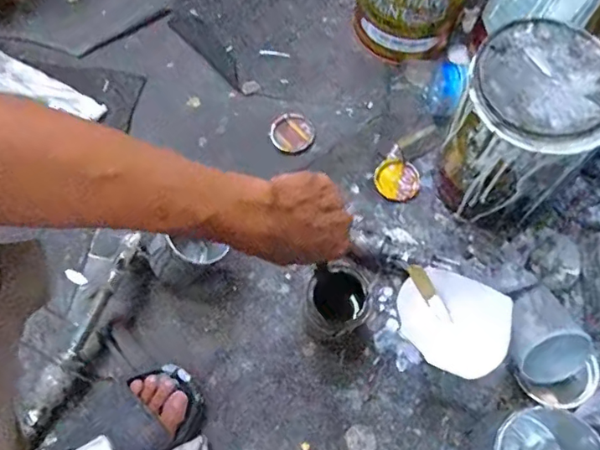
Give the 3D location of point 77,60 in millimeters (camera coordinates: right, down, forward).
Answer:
(-350, -258, 821)

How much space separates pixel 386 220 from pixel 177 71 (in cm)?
40.4

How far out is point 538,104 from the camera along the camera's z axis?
0.547 meters

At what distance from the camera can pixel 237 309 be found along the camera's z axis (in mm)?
688

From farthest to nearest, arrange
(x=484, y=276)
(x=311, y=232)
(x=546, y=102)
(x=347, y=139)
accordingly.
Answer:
(x=347, y=139)
(x=484, y=276)
(x=546, y=102)
(x=311, y=232)

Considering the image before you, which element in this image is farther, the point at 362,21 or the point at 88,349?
the point at 362,21

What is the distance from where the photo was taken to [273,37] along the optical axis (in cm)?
84.6

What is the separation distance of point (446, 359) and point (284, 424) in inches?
8.26

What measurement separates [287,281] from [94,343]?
0.258 m

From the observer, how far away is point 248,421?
62.8 cm

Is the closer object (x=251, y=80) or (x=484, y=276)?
(x=484, y=276)

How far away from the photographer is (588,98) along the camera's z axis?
1.782 feet

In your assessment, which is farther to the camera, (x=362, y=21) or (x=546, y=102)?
(x=362, y=21)

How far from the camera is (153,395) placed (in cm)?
62.2

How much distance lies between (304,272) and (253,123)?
0.248 m

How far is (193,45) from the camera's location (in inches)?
33.10

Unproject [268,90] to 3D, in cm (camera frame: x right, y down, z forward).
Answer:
(-4.9, -20.8, 80.9)

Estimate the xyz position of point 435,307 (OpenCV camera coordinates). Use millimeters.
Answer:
(162, 98, 625)

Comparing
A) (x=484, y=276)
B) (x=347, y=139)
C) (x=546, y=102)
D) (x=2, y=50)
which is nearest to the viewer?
(x=546, y=102)

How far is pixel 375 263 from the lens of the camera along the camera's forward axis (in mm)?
672

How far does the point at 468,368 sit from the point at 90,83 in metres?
0.675

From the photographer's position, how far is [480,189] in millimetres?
637

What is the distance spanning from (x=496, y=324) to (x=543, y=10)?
0.386m
